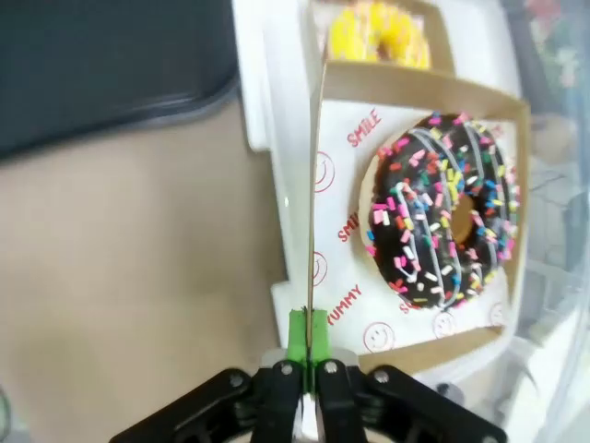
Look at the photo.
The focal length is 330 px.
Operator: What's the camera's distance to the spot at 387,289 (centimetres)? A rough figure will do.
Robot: The spot at 387,289 sits about 16 cm away.
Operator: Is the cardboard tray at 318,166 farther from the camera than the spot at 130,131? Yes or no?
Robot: no
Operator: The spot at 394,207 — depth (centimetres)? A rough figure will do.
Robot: Approximately 12 cm.
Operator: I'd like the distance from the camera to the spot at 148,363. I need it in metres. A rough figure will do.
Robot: The spot at 148,363 sits about 0.25 m away.
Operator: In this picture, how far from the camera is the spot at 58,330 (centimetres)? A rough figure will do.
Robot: Close to 22 cm.
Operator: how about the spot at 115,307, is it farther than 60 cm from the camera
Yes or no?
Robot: no
